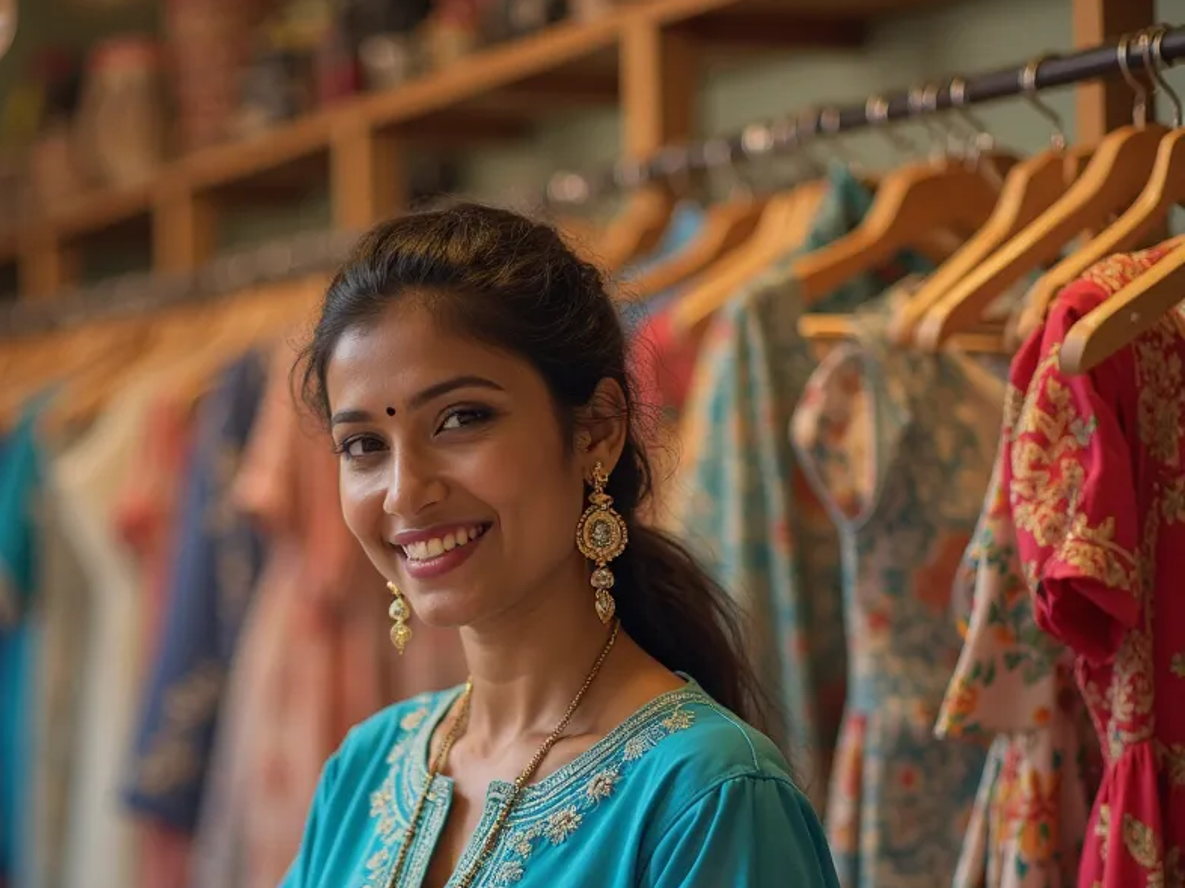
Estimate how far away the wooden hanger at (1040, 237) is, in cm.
186.5
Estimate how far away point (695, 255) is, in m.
2.61
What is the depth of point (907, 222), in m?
2.18
